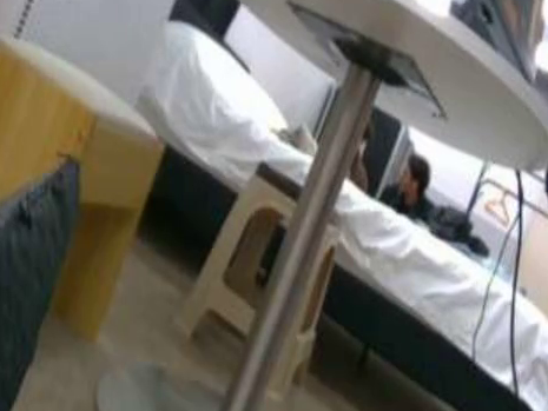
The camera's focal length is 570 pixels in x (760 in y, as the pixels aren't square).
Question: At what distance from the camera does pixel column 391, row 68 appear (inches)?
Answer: It's about 43.8 inches away.

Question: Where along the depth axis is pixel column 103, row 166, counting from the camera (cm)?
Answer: Depth: 112.7 centimetres.

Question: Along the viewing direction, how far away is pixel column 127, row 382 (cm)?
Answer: I'd estimate 129.1 centimetres.

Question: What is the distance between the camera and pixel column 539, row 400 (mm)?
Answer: Looks like 1914 millimetres.

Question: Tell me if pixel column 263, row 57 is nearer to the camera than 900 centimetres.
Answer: yep

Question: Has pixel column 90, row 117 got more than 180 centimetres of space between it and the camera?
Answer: nope

